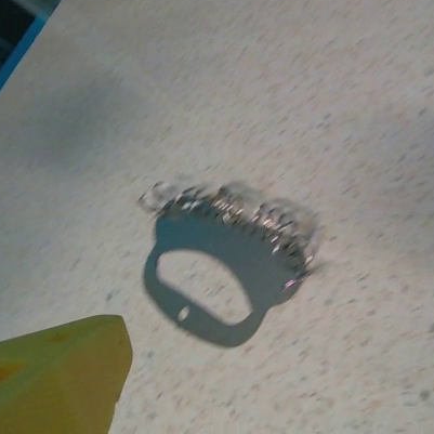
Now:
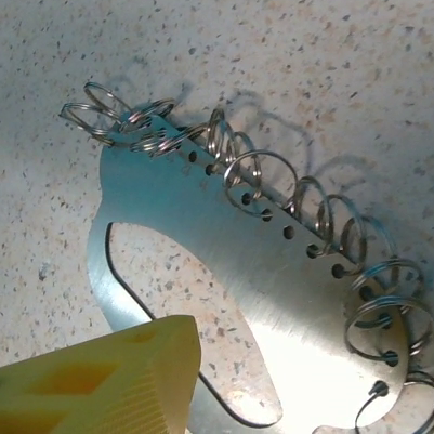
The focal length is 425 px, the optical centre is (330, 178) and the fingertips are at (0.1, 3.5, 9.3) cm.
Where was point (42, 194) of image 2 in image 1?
[113, 252]
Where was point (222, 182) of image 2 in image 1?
[223, 218]
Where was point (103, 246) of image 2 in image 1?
[153, 268]
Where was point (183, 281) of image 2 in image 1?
[200, 271]
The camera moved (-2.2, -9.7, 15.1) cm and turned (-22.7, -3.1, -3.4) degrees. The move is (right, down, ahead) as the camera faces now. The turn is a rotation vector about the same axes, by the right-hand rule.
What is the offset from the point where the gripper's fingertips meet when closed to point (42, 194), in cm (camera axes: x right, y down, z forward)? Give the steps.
In image 1: (113, 252)
Lens distortion: small
Corrected for the turn = (113, 252) rotated by (22.7, 3.1, 3.4) degrees = (139, 69)
Shift in y = 69 - 194 = -125 px
Pixels from centre = 69 - 178 = -109 px
Depth = (focal length × move down - pixels from centre × move ahead) / shift = (425 × (-9.7) - (-109) × 15.1) / (-125) = (-4122.5 - (-1645.9)) / (-125) = -2476.6 / (-125) = 19.8 cm
Right of the camera ≈ -13.6 cm
Down from the camera ≈ 0.7 cm
Offset = (right, down, depth) - fingertips = (-13.6, 0.7, 19.8) - (0.1, 3.5, 9.3) = (-13.7, -2.8, 10.5) cm
Would closing now pinch that exact spot? no
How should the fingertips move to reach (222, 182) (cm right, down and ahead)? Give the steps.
In image 1: (223, 218)
Lens distortion: small
Corrected for the turn = (223, 218) rotated by (22.7, 3.1, 3.4) degrees = (246, 40)
Shift in y = 40 - 182 = -142 px
Pixels from centre = 40 - 178 = -138 px
Depth = (focal length × move down - pixels from centre × move ahead) / shift = (425 × (-9.7) - (-138) × 15.1) / (-142) = (-4122.5 - (-2083.8)) / (-142) = -2038.7 / (-142) = 14.4 cm
Right of the camera = (x - centre x) × depth / focal length = (222 - 330) × 14.4 / 425 = -3.7 cm
Down from the camera = (y - centre y) × depth / focal length = (182 - 178) × 14.4 / 425 = 0.1 cm
Offset = (right, down, depth) - fingertips = (-3.7, 0.1, 14.4) - (0.1, 3.5, 9.3) = (-3.8, -3.4, 5.1) cm
Would closing now pinch that exact spot? no
